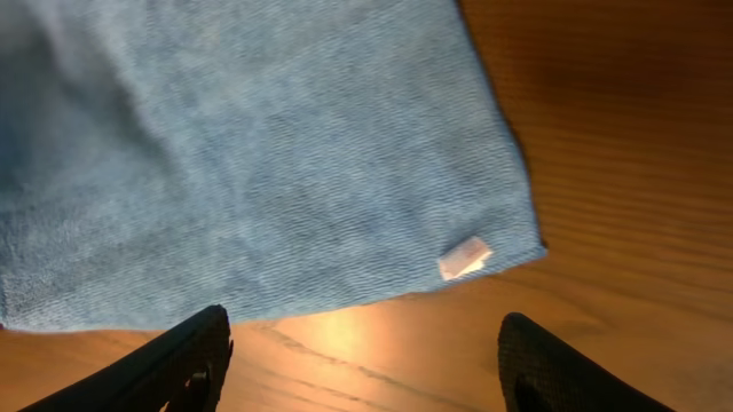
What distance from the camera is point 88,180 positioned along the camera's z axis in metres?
0.234

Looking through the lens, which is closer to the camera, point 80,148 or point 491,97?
point 491,97

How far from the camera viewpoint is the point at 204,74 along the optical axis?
205mm

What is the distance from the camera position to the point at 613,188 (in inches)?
6.78

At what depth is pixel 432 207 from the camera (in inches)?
7.54

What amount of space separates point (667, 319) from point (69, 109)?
1.152 ft

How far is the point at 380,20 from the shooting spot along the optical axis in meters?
0.180

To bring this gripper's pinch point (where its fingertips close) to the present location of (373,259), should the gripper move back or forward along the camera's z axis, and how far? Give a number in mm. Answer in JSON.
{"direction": "forward", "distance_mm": 108}

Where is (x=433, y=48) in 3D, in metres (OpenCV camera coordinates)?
(0.034, -0.075, 0.178)

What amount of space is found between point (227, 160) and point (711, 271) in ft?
0.814

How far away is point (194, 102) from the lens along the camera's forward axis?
20.9 cm

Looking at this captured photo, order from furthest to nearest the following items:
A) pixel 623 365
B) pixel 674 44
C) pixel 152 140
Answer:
pixel 152 140 > pixel 623 365 > pixel 674 44

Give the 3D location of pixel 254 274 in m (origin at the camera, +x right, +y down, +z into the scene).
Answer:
(-0.064, 0.041, 0.220)

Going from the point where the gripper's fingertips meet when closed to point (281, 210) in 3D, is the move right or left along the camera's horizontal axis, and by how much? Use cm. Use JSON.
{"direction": "left", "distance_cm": 4.6}

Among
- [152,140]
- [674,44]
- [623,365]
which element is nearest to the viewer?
[674,44]

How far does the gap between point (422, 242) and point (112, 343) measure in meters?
0.226

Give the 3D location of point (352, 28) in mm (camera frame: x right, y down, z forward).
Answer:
(-5, -88, 184)

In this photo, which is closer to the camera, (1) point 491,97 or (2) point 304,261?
(1) point 491,97

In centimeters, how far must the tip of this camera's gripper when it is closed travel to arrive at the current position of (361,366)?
13.6

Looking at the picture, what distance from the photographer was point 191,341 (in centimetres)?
7.8

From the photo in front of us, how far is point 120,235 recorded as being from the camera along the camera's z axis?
23.6 cm

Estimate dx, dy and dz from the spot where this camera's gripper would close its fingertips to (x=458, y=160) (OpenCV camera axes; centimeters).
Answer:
(4.8, -5.6, 9.0)

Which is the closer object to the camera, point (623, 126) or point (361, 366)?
point (623, 126)

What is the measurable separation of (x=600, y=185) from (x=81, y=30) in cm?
29.5

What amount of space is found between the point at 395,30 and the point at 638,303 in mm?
178

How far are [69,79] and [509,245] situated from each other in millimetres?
272

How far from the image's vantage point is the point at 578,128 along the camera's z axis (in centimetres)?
17.1
